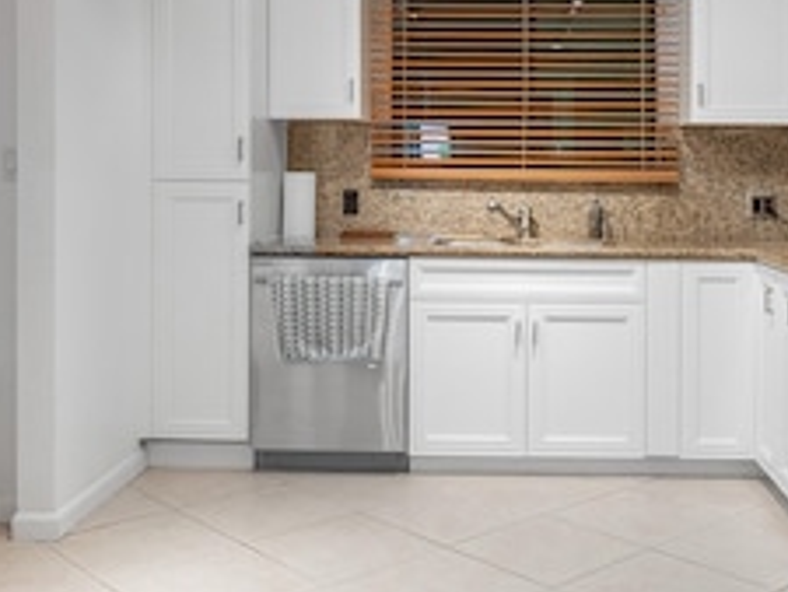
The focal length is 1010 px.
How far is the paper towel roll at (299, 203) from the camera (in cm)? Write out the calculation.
Edge pixels: (299, 170), (299, 246)
Physical size ≈ 33.4 cm
Apparent size = 246 - 170 = 76 px
Distance from the camera = focal length * physical size / apparent size = 1010 * 33.4 / 76 = 443.9 cm
